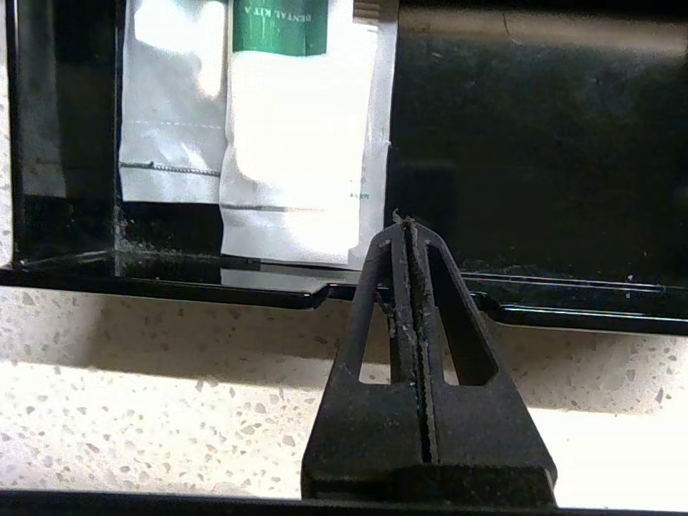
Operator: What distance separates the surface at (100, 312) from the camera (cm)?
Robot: about 18.9 cm
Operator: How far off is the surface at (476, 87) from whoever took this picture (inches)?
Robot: about 6.2 in
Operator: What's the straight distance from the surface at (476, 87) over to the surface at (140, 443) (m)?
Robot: about 0.188 m
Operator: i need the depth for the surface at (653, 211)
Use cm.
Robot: about 15.7 cm
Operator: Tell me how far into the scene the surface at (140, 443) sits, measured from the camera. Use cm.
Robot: about 19.4 cm
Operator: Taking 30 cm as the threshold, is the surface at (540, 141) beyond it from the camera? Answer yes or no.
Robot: no
